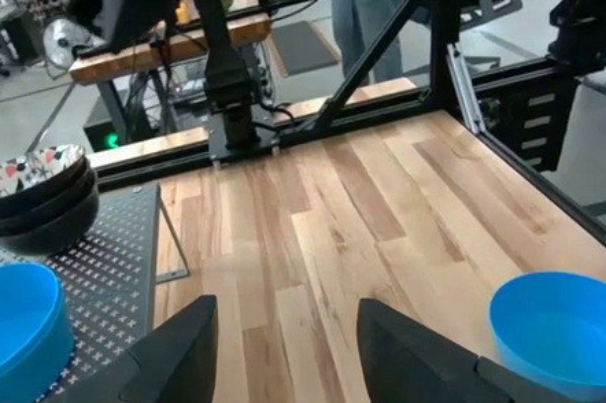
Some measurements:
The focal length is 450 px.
Lining my fingers up with the blue bowl at (x=579, y=337) takes a sideways move of 0.284 m right.
Relative to where the jaws point in the wrist view, the blue bowl at (x=579, y=337) is 0.162 m down.
The blue bowl at (x=579, y=337) is at a depth of 0.401 m.
